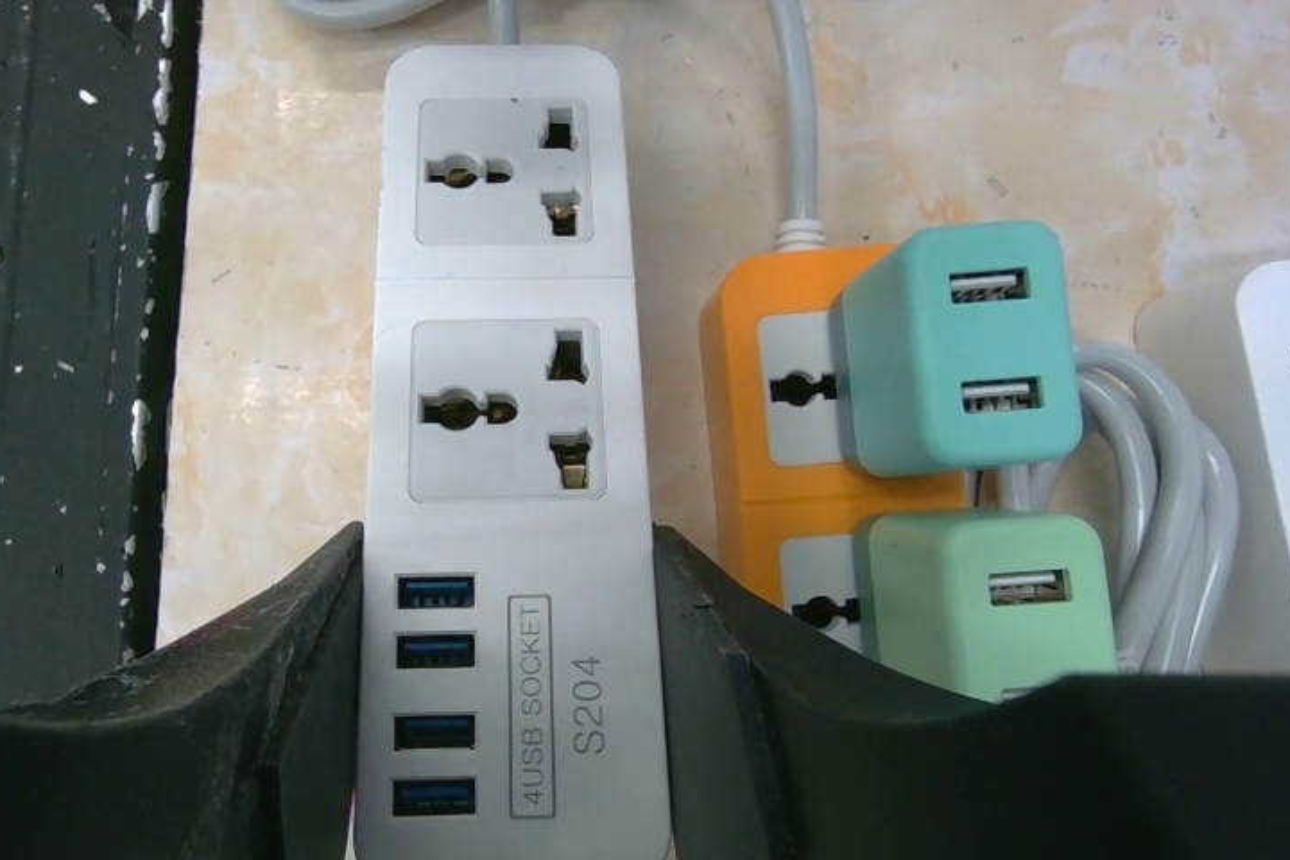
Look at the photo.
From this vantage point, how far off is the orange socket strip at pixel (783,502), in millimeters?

Its depth is about 168 millimeters.

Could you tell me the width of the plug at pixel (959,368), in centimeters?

Probably around 4.0 centimeters.

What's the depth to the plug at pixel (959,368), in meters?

0.123 meters, roughly.

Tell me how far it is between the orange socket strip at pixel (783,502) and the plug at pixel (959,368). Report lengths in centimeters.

Around 5.3 centimeters.

